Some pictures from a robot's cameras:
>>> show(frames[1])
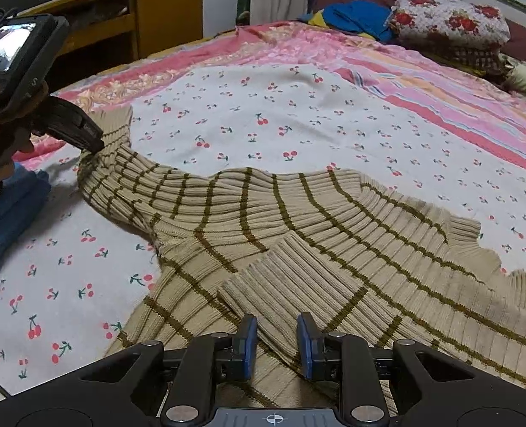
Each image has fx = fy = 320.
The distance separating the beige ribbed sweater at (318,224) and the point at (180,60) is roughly 23 in.
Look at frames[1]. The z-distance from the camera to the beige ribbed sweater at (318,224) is 9 in.
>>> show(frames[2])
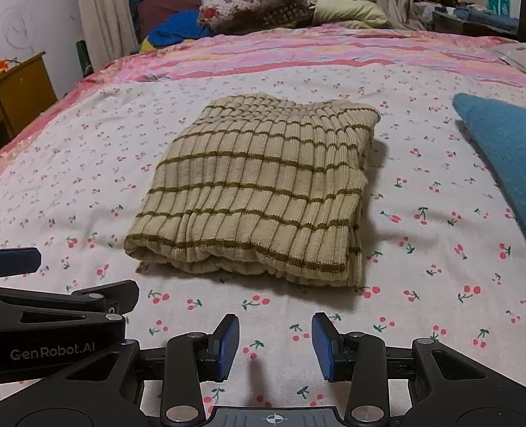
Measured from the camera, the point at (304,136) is 10 in away.
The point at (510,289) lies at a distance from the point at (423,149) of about 8 in.
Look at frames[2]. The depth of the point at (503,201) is 10 in.
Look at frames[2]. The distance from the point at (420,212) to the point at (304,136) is 5 in.
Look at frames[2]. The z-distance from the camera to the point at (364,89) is 19 in.
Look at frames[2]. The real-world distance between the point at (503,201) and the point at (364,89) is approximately 12 in.
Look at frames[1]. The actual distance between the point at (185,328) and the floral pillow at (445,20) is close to 63 in.
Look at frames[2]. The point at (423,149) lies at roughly 13 in from the camera.
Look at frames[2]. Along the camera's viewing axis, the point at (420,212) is 10 in out.
